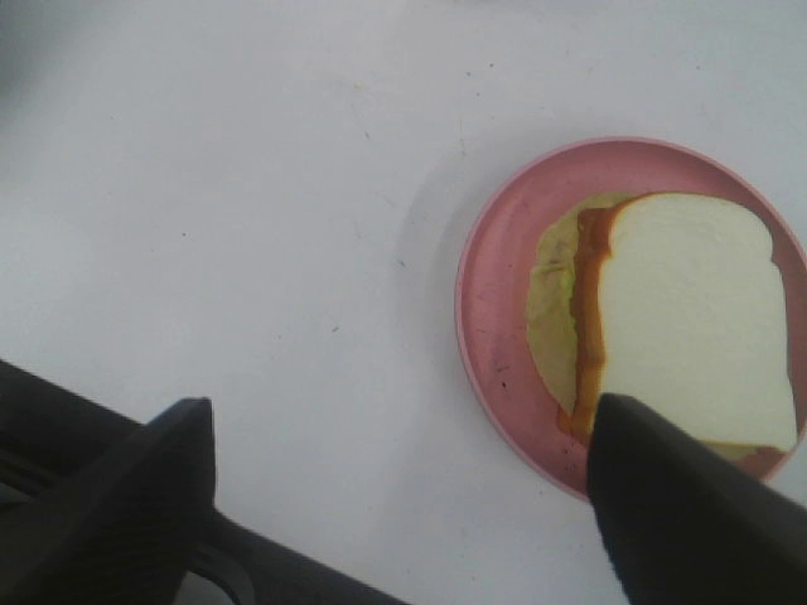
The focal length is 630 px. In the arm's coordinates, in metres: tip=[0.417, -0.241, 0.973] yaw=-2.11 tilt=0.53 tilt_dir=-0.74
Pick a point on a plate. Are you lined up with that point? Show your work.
Plate: pixel (492, 290)
Where the gripper would land: (344, 398)
Error right in the picture ≈ 0.084 m
Error up in the picture ≈ 0.061 m
Picture right, in the arm's axes = (cos(yaw), sin(yaw)) = (cos(-2.11), sin(-2.11)) = (-0.513, -0.858)
Picture up, in the arm's axes = (-sin(yaw), cos(yaw)) = (0.858, -0.513)
Move = error right × picture right + error up × picture up = 0.084 × (-0.513, -0.858) + 0.061 × (0.858, -0.513) = (0.009, -0.103) m
New position = tip + move = (0.417, -0.241) + (0.009, -0.103) = (0.426, -0.344) m
Distance to move = √(0.009² + (-0.103)²) = 0.103 m
Lined up (within 0.02 m)? 0.103 ≥ 0.02, so no
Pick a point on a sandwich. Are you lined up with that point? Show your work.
Sandwich: pixel (687, 327)
Where the gripper would land: (344, 398)
Error right in the picture ≈ 0.168 m
Error up in the picture ≈ 0.036 m
Picture right, in the arm's axes = (cos(yaw), sin(yaw)) = (cos(-2.11), sin(-2.11)) = (-0.513, -0.858)
Picture up, in the arm's axes = (-sin(yaw), cos(yaw)) = (0.858, -0.513)
Move = error right × picture right + error up × picture up = 0.168 × (-0.513, -0.858) + 0.036 × (0.858, -0.513) = (-0.055, -0.163) m
New position = tip + move = (0.417, -0.241) + (-0.055, -0.163) = (0.362, -0.404) m
Distance to move = √((-0.055)² + (-0.163)²) = 0.172 m
Lined up (within 0.02 m)? 0.172 ≥ 0.02, so no
